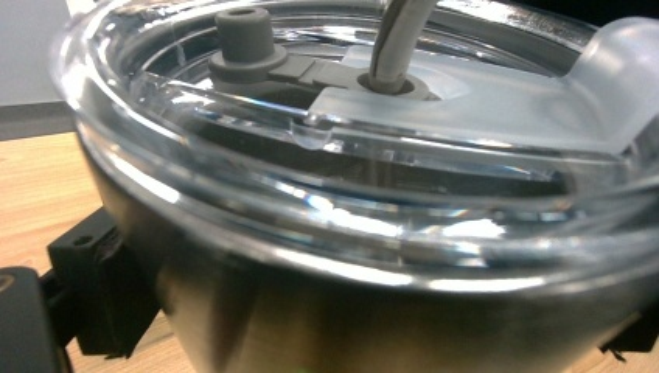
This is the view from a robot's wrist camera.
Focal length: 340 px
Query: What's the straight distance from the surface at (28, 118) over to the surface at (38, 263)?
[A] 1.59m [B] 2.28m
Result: [A]
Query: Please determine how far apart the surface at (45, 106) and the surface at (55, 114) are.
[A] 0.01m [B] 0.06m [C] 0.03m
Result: [B]
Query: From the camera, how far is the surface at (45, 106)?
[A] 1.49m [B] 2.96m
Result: [A]
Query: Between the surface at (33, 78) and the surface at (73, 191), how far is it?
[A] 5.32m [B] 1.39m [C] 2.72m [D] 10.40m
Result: [B]
